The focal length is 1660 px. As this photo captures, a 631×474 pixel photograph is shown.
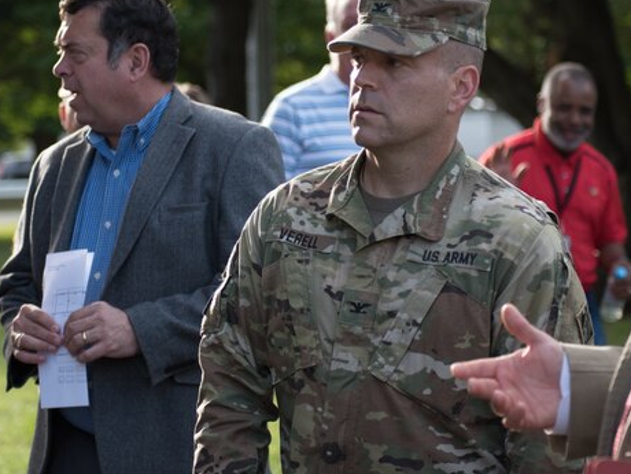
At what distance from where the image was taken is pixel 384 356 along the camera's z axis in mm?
3405

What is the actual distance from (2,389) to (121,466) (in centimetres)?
847

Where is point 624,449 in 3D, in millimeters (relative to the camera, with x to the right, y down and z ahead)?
(478, 328, 2591)

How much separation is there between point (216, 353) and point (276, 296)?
211mm

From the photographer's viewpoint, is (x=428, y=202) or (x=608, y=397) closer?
(x=608, y=397)

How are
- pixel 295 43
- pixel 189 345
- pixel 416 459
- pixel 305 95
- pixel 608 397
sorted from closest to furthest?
1. pixel 608 397
2. pixel 416 459
3. pixel 189 345
4. pixel 305 95
5. pixel 295 43

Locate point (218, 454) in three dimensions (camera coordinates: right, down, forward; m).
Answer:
(-0.21, 0.46, 3.57)

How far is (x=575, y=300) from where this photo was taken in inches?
137

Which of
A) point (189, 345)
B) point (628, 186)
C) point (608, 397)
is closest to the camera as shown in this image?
point (608, 397)

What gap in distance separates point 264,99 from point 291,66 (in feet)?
65.3

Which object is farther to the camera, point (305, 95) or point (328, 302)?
point (305, 95)

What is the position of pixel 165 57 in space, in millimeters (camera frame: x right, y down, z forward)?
(-427, -510, 4710)

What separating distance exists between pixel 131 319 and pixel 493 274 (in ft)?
4.32

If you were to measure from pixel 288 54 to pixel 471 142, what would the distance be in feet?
68.2

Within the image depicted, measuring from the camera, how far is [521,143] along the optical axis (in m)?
8.44

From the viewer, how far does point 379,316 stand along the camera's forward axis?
3422mm

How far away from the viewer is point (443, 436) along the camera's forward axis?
11.2 feet

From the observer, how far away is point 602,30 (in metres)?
17.0

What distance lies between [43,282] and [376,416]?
1.55 meters

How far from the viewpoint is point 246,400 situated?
3658mm

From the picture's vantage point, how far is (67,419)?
457 cm

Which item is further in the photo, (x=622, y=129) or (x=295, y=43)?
(x=295, y=43)

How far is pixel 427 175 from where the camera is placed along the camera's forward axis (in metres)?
3.56
